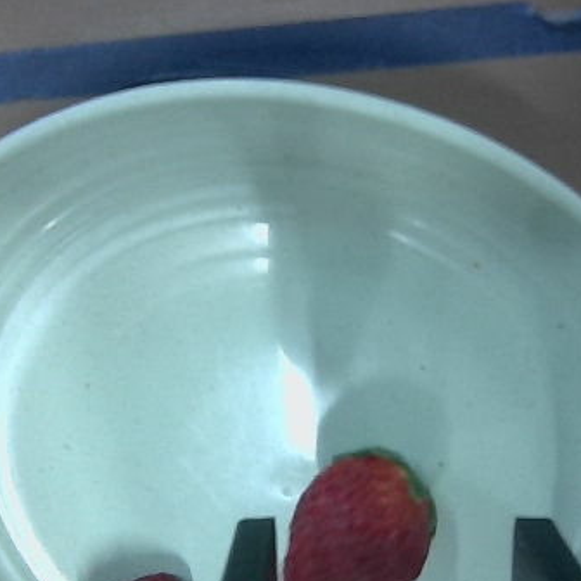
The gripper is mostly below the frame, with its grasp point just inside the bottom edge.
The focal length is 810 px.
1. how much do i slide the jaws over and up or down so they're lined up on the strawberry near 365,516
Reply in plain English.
The end effector points straight at the strawberry near 365,516 after shifting 0.6 cm left and 0.2 cm up.
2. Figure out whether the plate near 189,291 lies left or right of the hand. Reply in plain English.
Relative to the end effector, the plate near 189,291 falls on the left.
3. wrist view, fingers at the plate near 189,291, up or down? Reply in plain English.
Pointing the TCP at the plate near 189,291 means moving it in the image up.
